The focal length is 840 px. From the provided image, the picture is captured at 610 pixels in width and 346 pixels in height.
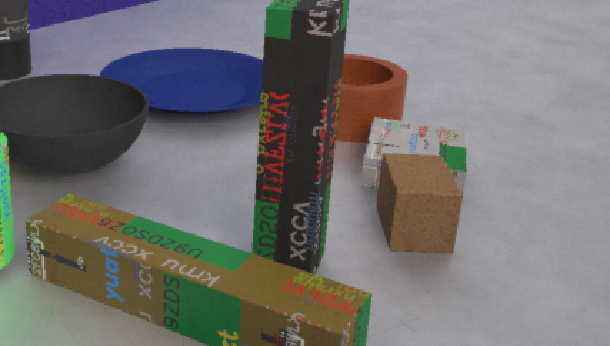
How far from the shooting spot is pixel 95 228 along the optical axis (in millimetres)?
496

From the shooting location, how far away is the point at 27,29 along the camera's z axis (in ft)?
2.701

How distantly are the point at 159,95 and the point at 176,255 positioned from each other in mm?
353

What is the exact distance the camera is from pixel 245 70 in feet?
2.829

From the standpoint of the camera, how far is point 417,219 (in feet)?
1.875

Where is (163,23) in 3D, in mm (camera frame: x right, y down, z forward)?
(-177, -188, 1037)

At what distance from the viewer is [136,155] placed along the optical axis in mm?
685

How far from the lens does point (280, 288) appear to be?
457 millimetres

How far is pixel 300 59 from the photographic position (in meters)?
0.468

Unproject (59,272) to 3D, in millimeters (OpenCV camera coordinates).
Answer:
(-150, 61, 501)

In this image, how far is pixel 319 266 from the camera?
1.822 feet

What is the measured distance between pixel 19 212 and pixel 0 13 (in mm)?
292

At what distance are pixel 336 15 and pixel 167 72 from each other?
430 mm
